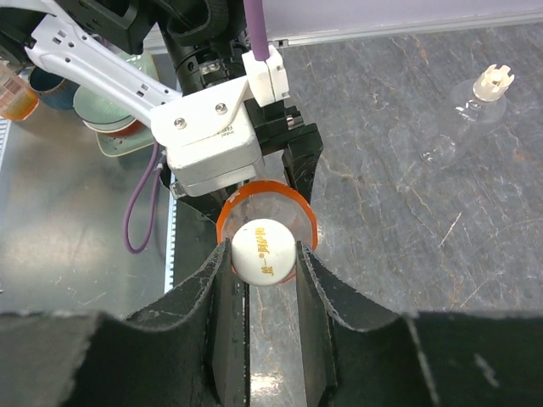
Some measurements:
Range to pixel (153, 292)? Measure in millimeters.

523

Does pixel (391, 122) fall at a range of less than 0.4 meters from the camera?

No

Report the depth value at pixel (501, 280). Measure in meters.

0.476

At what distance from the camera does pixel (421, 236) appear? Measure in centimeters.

50.6

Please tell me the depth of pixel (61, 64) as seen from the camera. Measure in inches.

15.0

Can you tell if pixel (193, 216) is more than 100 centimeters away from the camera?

No

